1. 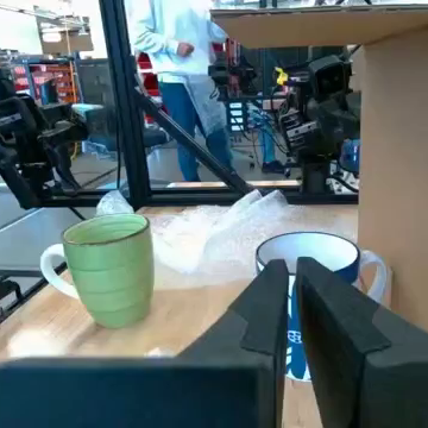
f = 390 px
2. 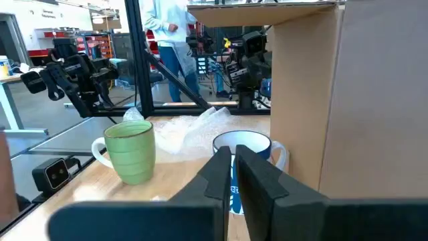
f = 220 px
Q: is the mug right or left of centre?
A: Left.
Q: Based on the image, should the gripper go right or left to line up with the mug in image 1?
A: Left.
